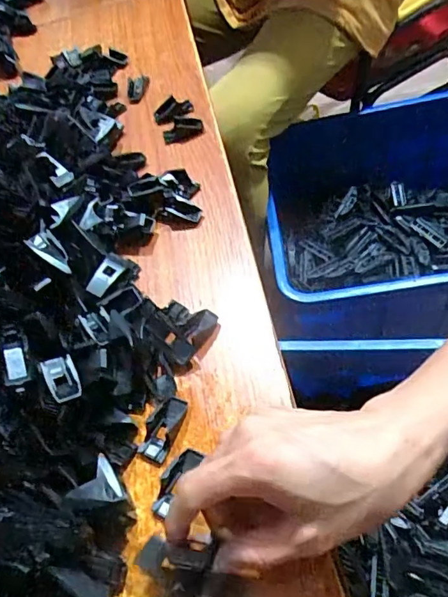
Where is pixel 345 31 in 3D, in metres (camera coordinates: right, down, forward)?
(0.190, -0.418, 0.768)

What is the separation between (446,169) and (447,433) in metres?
0.91

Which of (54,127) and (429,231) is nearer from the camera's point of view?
(54,127)

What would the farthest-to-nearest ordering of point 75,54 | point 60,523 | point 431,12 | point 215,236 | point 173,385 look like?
point 431,12, point 75,54, point 215,236, point 173,385, point 60,523

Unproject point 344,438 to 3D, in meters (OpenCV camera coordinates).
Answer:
(0.057, 0.066, 0.231)

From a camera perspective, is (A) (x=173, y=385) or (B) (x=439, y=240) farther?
(B) (x=439, y=240)

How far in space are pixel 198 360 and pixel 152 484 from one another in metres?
0.09

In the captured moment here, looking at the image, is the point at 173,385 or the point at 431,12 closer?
the point at 173,385

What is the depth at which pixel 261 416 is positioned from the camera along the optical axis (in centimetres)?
24.4

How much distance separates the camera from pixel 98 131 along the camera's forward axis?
0.49 m

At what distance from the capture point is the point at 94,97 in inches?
21.30

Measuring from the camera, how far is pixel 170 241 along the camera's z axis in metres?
0.41

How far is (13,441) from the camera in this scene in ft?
0.99

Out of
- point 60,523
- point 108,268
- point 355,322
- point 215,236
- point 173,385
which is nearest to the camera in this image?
point 60,523

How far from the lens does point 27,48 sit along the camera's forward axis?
68.0cm

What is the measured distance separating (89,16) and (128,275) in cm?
49.0

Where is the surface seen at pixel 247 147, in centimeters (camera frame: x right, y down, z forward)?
(3.3, -21.7, 70.5)

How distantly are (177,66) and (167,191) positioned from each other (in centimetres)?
21.6

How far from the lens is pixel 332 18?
0.73 metres

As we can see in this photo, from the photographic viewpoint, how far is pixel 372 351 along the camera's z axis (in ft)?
2.10

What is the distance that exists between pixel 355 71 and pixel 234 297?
720 millimetres

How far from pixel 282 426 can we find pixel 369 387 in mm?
489

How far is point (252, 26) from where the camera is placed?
0.86 meters
